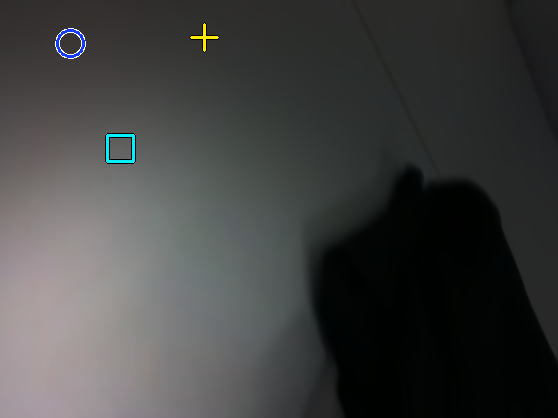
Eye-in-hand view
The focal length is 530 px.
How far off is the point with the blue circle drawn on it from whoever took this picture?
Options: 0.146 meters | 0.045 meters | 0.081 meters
0.146 meters

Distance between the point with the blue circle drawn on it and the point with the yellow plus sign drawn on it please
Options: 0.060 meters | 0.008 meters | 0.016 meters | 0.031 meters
0.060 meters

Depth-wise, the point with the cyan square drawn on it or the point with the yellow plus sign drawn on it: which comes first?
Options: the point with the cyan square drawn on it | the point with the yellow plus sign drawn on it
the point with the cyan square drawn on it

